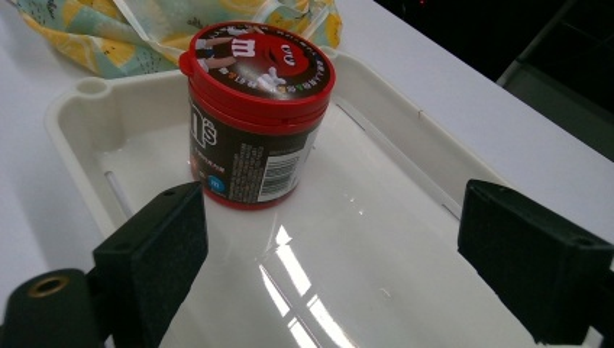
- length estimate for the jar: 90 millimeters
- the jar breadth: 56 millimeters
- real distance the jar at pixel (x=252, y=115) to the tray at pixel (x=73, y=109): 91 millimeters
- the jar observed depth: 123 millimeters
- sensor-to-tray distance: 146 millimeters
